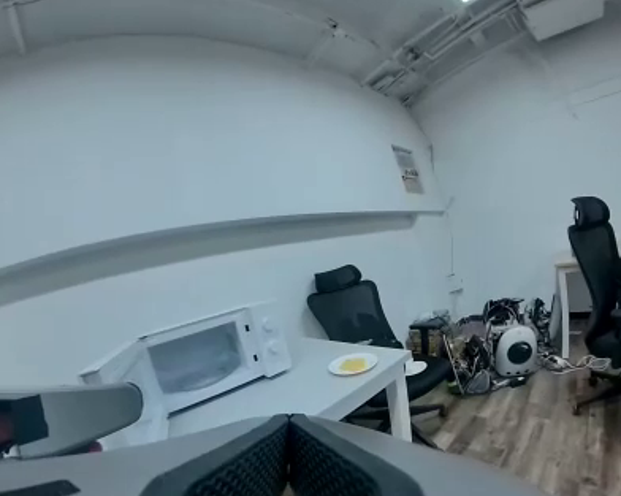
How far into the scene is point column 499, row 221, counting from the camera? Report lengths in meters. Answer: 2.380 meters
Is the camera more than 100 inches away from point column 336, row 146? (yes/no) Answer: no
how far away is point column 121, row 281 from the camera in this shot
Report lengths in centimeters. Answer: 103.8 centimeters
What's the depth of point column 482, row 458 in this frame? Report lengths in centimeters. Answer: 75.0 centimeters
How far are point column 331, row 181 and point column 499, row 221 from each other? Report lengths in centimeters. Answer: 203.4 centimeters
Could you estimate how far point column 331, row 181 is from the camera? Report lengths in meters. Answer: 1.842 meters
